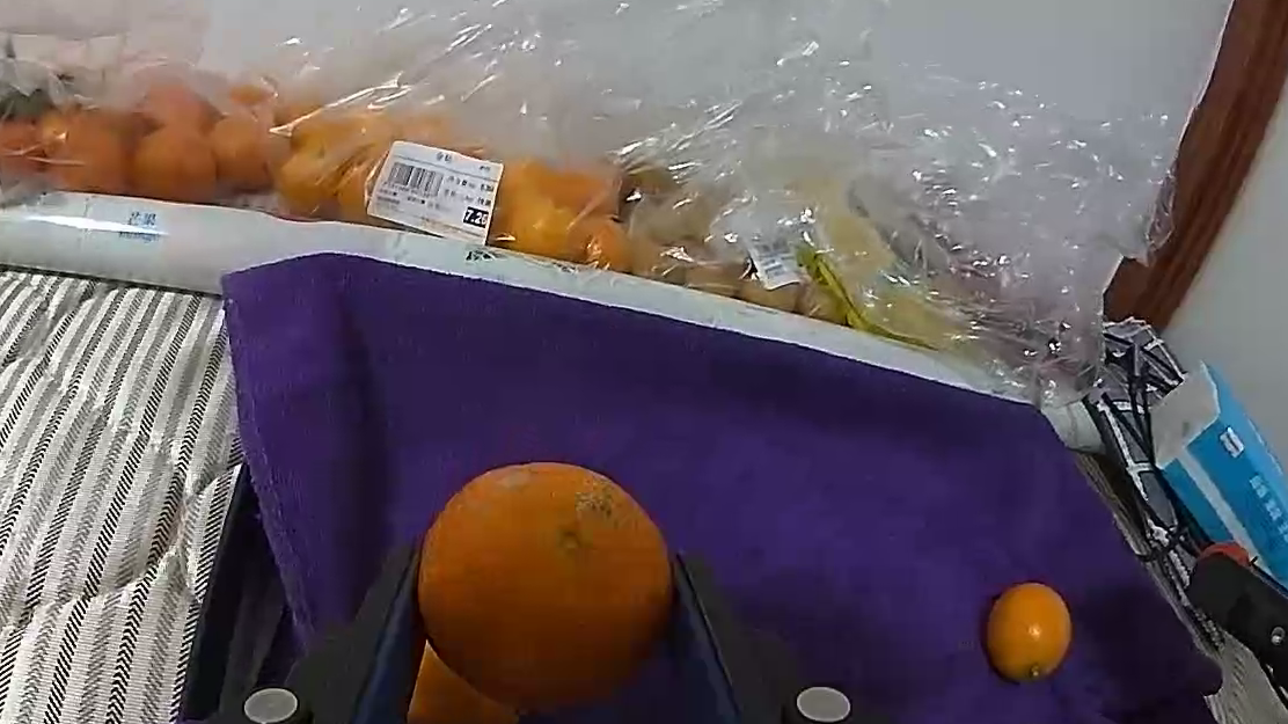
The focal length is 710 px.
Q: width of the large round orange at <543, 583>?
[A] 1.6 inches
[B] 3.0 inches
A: [A]
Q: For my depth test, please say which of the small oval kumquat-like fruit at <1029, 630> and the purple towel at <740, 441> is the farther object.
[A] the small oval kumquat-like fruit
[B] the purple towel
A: [B]
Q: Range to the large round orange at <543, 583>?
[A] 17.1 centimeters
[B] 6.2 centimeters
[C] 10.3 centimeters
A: [C]
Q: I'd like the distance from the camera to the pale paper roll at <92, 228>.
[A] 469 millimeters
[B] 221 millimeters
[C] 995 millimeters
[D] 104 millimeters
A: [B]
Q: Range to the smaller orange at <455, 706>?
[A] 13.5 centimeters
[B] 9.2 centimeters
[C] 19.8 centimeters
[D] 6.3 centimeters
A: [A]
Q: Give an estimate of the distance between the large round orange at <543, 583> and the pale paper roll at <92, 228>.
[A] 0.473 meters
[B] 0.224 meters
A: [B]
